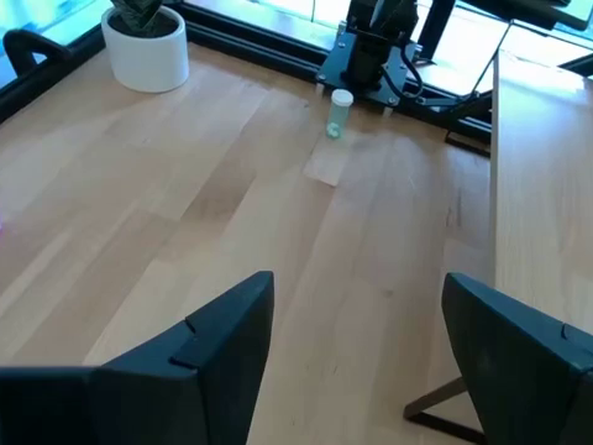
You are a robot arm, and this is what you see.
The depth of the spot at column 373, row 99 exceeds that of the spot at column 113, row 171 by 12.3 cm.
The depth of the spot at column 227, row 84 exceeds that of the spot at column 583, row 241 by 29.8 cm.
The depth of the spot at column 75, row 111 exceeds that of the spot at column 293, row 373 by 16.1 cm.
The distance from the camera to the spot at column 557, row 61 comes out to 46.7 cm.
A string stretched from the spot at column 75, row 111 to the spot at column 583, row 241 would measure 55.8 cm.
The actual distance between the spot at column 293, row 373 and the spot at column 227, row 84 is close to 42.0 cm.
